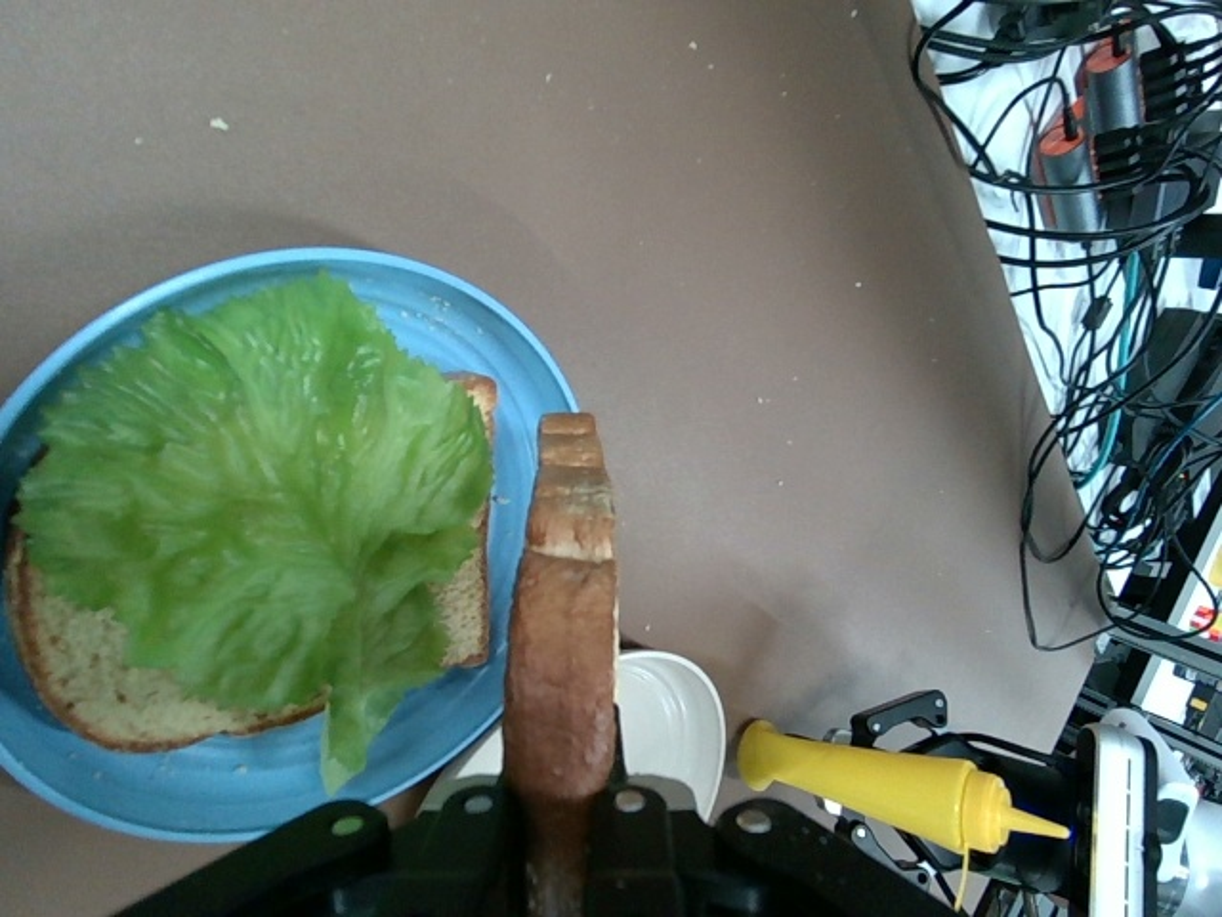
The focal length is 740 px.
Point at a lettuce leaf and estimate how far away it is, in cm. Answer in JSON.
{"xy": [258, 507], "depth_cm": 20.9}
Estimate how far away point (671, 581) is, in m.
0.39
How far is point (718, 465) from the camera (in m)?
0.39
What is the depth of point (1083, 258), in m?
0.57
